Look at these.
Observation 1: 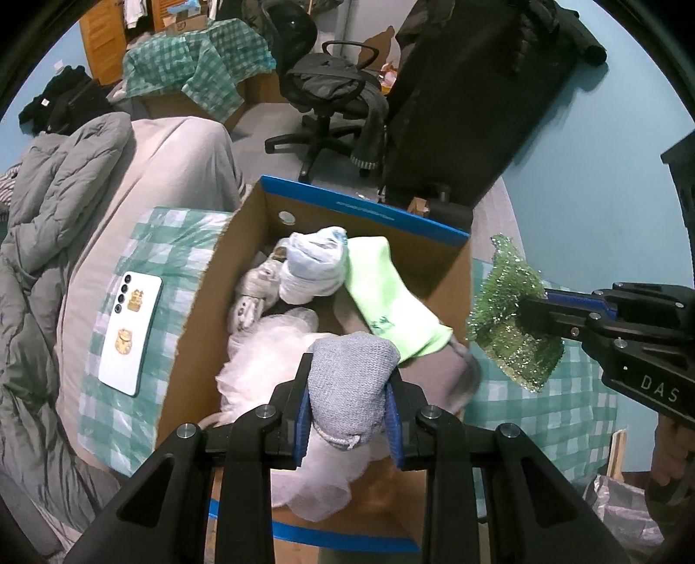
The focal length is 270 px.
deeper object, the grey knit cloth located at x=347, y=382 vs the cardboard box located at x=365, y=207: The cardboard box.
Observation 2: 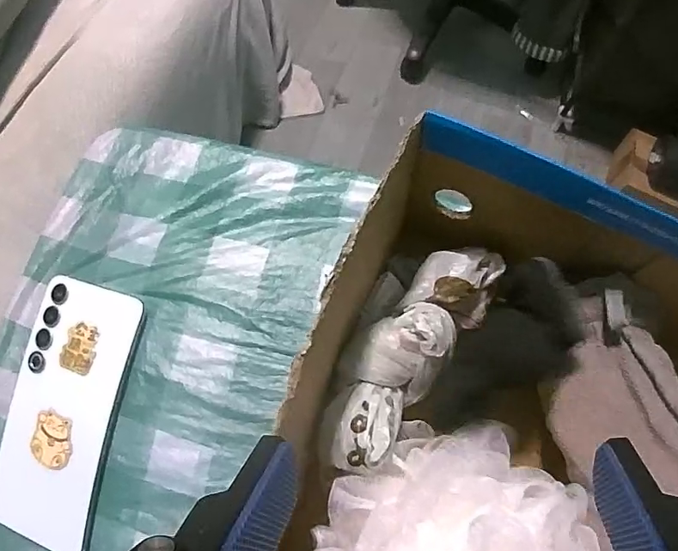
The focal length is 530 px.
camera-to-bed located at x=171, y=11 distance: 75 centimeters.
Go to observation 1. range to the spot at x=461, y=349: 20 centimeters.
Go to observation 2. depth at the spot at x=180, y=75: 78 centimeters.
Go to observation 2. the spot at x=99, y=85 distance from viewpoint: 69 centimeters.
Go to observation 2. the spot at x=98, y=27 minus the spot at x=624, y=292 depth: 48 centimeters.
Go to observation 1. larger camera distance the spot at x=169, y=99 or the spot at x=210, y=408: The spot at x=169, y=99.
